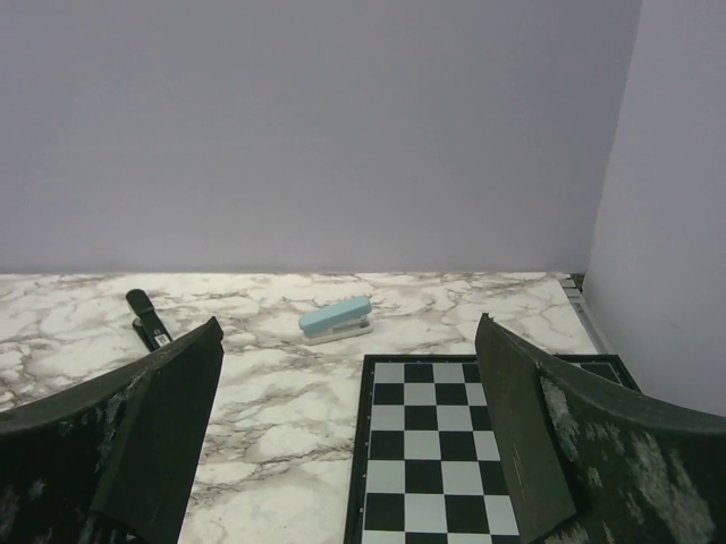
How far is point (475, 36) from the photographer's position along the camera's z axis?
0.614 m

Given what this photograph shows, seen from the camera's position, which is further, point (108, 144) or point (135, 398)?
point (108, 144)

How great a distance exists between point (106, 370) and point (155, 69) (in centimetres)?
44.8

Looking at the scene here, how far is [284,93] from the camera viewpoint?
67.1cm

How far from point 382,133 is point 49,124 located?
0.548 meters

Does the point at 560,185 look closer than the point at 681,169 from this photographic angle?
No

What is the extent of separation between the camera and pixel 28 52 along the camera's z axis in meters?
0.669

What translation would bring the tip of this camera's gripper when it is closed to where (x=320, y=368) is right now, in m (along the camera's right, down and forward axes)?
(-0.054, 0.106, 0.442)

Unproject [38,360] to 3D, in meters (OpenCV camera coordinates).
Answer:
(-0.472, 0.125, 0.633)

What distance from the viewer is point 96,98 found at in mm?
695

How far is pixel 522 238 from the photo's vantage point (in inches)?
29.86

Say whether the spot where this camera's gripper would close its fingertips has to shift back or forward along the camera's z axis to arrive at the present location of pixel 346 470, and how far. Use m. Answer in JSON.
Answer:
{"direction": "forward", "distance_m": 0.306}

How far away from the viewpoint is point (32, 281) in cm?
84.1

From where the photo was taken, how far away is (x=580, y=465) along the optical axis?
78mm

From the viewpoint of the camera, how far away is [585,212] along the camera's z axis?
0.727m

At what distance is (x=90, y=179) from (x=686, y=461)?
0.904m

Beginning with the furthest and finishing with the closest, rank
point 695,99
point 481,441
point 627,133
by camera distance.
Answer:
point 627,133 → point 695,99 → point 481,441

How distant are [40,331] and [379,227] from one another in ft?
1.872

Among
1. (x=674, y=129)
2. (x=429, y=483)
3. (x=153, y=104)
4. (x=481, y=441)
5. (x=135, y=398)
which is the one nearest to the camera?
(x=135, y=398)

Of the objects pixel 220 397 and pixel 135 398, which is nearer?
pixel 135 398

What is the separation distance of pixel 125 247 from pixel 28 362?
26.9 cm

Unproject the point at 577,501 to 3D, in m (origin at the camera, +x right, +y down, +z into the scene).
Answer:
(0.038, 0.041, 0.079)

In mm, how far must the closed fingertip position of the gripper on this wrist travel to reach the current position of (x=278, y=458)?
379

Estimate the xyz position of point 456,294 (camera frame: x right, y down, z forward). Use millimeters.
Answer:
(149, 32, 732)

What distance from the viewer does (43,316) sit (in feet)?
2.404

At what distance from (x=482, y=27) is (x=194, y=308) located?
1.990 feet

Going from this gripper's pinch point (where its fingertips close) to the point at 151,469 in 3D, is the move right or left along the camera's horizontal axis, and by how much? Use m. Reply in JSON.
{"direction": "left", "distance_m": 0.042}
